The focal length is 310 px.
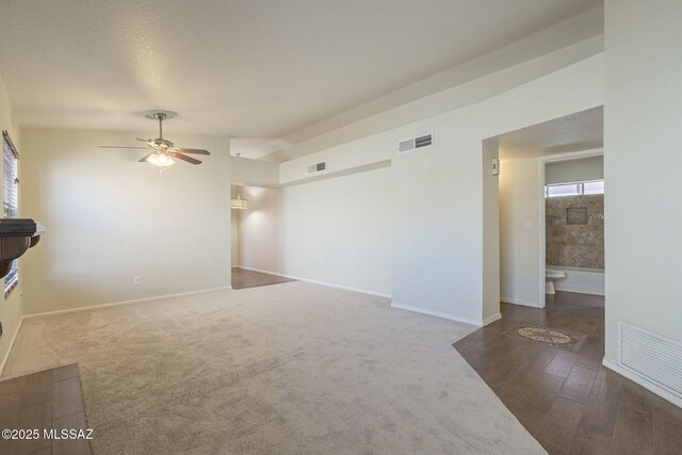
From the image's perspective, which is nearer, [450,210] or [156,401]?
[156,401]

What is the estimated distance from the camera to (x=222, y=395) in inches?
88.5

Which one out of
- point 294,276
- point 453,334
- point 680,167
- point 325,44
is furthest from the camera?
point 294,276

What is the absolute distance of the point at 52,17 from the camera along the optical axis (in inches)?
85.6

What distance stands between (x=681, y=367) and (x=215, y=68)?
175 inches

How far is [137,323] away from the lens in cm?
400

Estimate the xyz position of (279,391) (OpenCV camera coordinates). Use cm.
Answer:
(-46, 122, 230)

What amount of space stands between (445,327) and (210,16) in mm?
3841

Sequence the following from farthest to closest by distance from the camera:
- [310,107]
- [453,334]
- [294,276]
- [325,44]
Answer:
1. [294,276]
2. [310,107]
3. [453,334]
4. [325,44]

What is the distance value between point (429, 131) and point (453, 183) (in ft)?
2.65

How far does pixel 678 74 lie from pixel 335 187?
15.8 ft

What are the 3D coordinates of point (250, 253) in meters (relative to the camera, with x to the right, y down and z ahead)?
(-2.57, 0.73, 8.80)

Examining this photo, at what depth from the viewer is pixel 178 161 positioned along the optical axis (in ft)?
18.1

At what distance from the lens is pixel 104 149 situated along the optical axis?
15.9ft

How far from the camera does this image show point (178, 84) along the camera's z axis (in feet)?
11.0

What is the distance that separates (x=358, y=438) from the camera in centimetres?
178

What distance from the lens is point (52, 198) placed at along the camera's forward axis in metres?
4.47

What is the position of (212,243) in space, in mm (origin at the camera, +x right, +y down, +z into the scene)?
(-2447, 305, 5875)

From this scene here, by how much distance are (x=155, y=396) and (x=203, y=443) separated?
758 millimetres

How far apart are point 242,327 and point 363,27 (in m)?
3.42

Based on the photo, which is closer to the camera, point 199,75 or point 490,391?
point 490,391

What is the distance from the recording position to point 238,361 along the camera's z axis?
2814mm

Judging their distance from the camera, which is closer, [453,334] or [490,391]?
[490,391]
